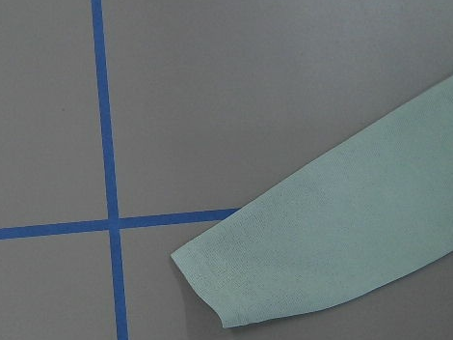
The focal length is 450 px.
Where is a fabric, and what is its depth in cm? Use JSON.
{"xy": [379, 208], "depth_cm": 44.1}
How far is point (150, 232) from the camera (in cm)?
42.0
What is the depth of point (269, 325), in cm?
42.0
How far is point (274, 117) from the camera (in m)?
0.445
